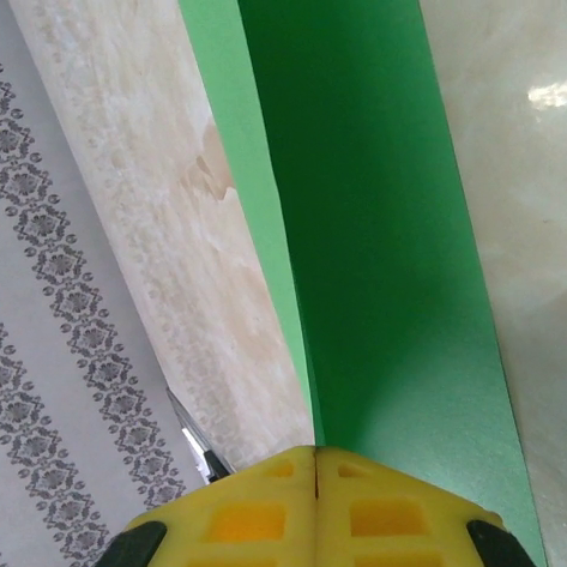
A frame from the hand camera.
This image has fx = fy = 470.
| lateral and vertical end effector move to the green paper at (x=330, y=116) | 4mm right; 63mm up |
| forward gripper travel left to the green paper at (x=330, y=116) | 37mm |
